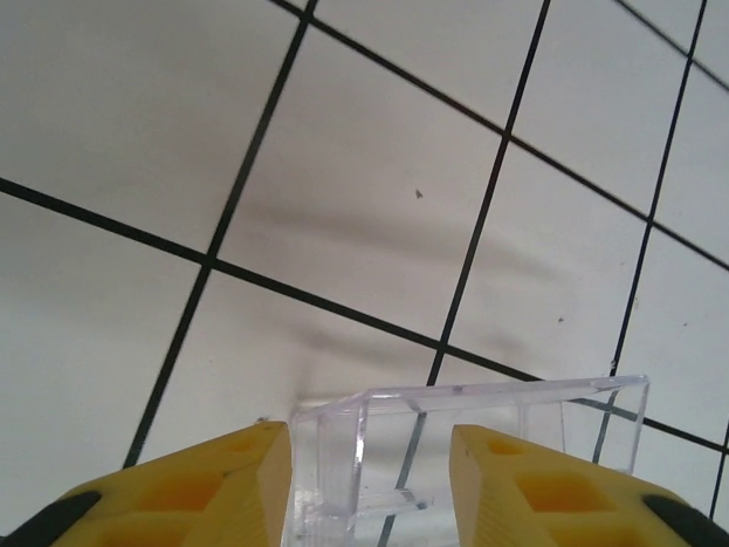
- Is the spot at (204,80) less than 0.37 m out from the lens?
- Yep
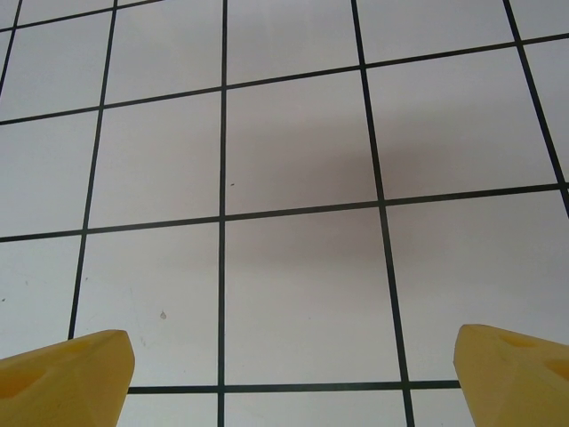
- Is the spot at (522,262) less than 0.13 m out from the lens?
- Nope
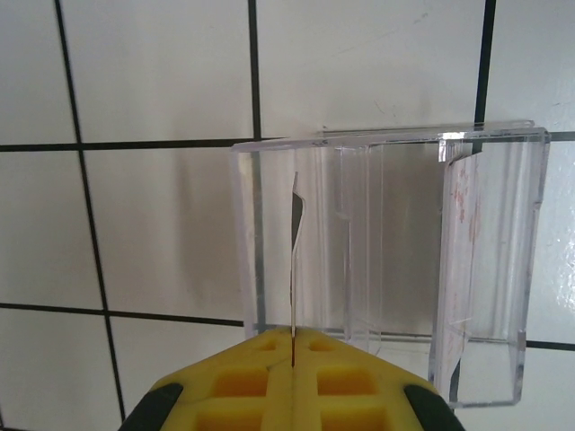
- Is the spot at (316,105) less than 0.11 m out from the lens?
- Nope
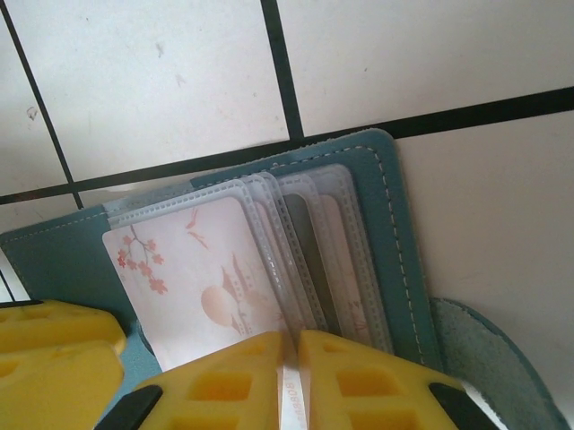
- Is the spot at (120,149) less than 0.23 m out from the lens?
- Yep
